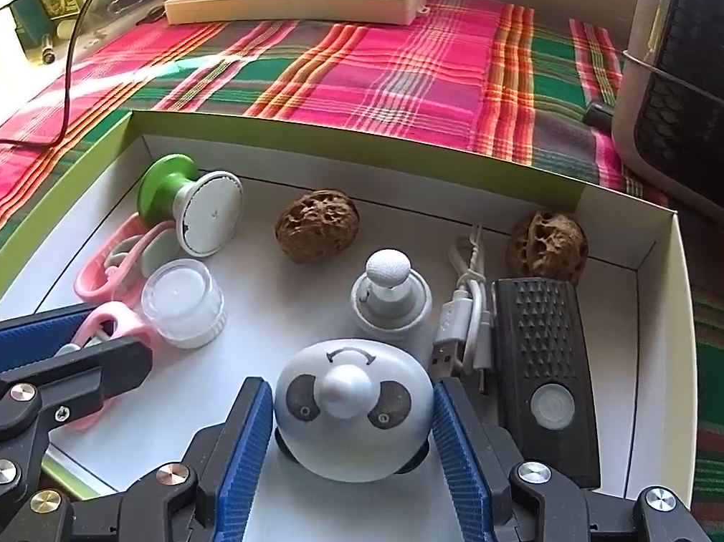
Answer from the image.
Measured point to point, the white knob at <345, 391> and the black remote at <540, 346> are 2 inches apart.
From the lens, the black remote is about 5 inches away.
